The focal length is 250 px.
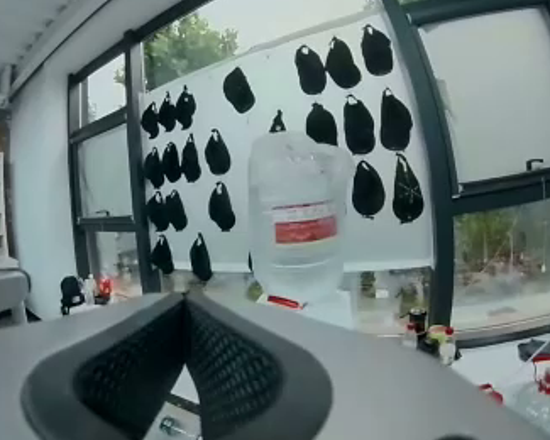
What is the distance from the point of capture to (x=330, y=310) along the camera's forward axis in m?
0.735

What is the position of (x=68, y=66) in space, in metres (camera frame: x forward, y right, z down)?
(1.523, -1.805, -1.365)

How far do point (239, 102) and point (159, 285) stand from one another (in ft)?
4.333

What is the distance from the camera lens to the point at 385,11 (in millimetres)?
963

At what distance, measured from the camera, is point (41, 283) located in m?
1.756

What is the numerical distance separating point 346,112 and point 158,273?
1.512m

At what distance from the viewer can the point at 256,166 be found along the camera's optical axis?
0.716 metres

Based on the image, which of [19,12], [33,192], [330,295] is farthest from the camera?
[33,192]

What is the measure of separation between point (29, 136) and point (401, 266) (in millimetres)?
3055

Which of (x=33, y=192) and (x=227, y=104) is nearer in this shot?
(x=227, y=104)

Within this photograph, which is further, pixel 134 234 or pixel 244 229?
pixel 134 234

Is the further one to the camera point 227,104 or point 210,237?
point 210,237

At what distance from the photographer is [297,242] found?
2.249 ft

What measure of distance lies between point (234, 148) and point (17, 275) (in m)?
1.303

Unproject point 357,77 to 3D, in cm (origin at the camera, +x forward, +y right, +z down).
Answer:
(110.2, 41.8, -63.7)

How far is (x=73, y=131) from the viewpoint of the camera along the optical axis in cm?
171.7

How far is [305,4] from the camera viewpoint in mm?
1109

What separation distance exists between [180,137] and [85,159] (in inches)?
42.05

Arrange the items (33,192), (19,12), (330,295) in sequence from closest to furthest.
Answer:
1. (330,295)
2. (19,12)
3. (33,192)

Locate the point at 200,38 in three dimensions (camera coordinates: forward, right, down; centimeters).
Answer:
(131.2, -41.3, -114.8)

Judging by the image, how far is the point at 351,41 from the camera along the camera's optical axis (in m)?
1.074

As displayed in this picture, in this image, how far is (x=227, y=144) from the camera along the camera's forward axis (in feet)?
4.441

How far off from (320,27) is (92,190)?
2.020 metres
